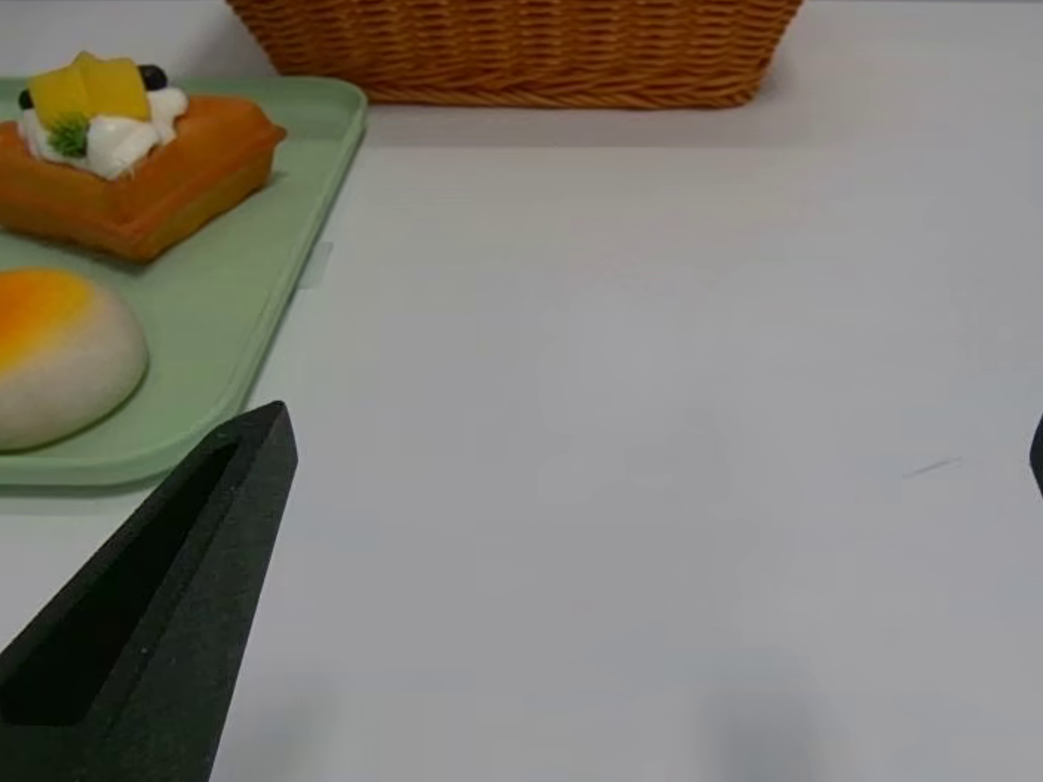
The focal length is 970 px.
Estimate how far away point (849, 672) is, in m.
0.217
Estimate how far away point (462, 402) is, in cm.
28.6
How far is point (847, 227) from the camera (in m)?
0.361
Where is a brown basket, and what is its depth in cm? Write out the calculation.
Location: (540, 20)
Opposite edges: (242, 20), (790, 20)
Span in pixels = 790 - 242 = 548 px
True span ≈ 23.4 cm
Depth = focal length · true span / span in pixels = 970 · 23.4 / 548 = 41.4 cm
